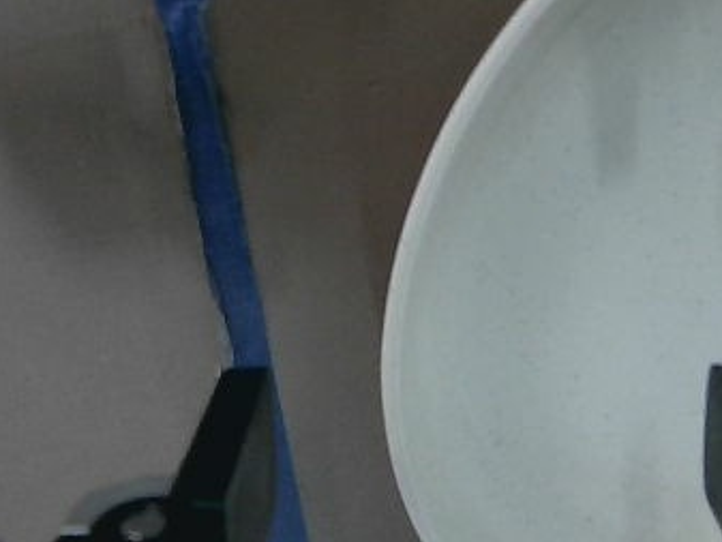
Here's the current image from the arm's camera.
[request] remaining gripper advance to the white plate seen at 609,243?
A: 2.7 centimeters B: 5.7 centimeters
[reply] B
[request] Give the horizontal offset in the image from the fingertips to the white plate seen at 609,243.
A: right 2.7 centimeters B: left 2.7 centimeters
[reply] A
[request] you need to point at the white plate seen at 609,243 - up or down in your camera picture?
A: down B: up
[reply] B
